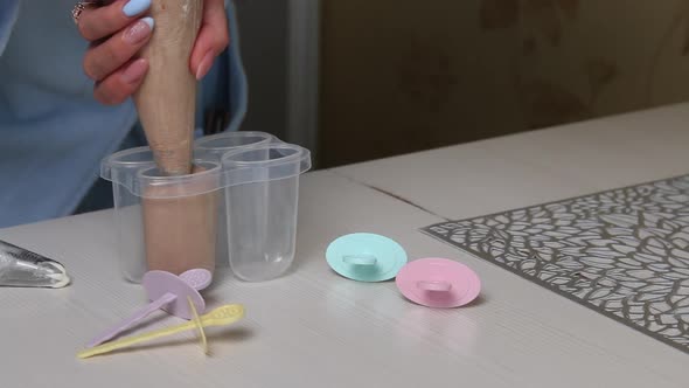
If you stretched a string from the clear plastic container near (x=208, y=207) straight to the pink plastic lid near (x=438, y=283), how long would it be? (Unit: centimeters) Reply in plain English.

The real-world distance between the clear plastic container near (x=208, y=207) and the pink plastic lid near (x=438, y=283) is approximately 14.9 cm.

